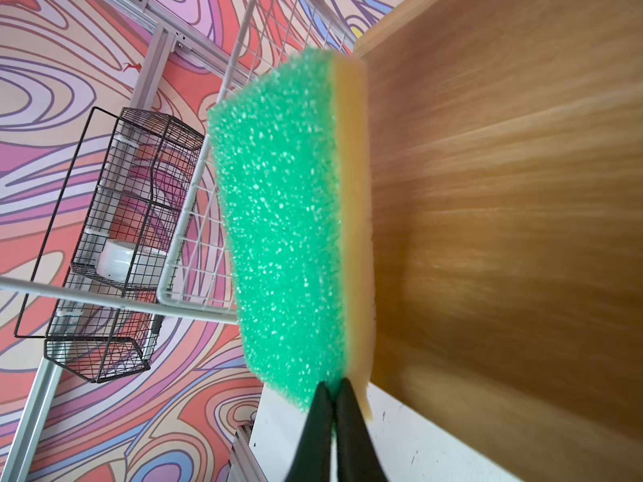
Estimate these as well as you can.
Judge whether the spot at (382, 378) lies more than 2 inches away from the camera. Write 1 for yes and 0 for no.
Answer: 1
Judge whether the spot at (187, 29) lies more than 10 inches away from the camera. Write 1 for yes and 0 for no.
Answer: 1
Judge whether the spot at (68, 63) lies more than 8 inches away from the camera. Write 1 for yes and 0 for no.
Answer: 1
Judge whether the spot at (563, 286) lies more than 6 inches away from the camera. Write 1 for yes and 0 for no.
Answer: 0
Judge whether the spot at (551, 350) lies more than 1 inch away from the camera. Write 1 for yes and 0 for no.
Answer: 1
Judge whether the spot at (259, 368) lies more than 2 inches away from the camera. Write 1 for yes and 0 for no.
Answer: 1
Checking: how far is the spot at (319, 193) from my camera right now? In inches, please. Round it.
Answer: 3 inches
